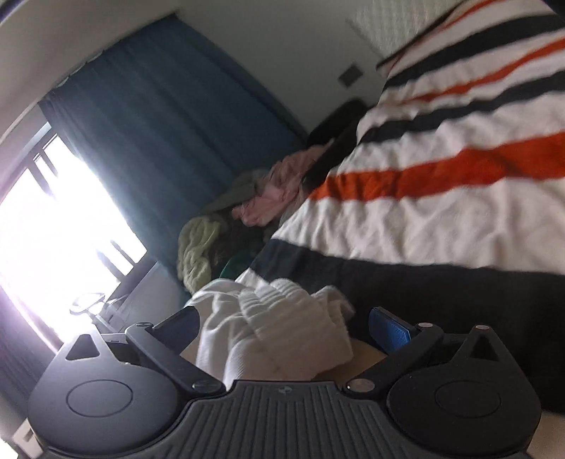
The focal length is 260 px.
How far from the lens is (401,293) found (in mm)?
221

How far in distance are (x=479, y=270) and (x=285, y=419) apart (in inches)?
7.43

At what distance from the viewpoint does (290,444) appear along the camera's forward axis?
42 millimetres

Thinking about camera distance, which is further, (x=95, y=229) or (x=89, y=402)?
(x=95, y=229)

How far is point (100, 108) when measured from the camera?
1294 mm

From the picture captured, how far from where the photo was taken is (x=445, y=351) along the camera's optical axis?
0.258 feet

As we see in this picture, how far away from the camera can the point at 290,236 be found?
0.522m

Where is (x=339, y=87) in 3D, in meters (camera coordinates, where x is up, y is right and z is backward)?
(0.995, 0.341, -1.412)

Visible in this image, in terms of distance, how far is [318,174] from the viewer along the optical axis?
1062 mm

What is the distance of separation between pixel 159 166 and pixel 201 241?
616mm

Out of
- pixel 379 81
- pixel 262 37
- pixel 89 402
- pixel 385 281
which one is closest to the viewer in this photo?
pixel 89 402

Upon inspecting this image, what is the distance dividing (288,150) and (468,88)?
1515 millimetres

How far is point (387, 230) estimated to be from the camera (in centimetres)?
31.8

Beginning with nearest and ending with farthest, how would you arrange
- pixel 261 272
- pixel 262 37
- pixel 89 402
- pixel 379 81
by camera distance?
pixel 89 402
pixel 261 272
pixel 379 81
pixel 262 37

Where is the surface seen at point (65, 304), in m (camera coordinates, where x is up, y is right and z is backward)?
(-0.412, -1.552, -1.356)

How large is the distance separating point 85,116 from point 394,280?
200.5 cm

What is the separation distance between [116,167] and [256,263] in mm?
1385

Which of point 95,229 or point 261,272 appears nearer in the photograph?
point 261,272

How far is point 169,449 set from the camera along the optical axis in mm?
37

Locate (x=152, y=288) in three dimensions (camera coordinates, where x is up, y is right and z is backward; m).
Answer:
(-0.259, -0.812, -1.464)

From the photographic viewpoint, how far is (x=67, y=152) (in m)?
1.341

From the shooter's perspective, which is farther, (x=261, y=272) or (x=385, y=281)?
(x=261, y=272)

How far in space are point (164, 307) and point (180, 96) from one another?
1418mm
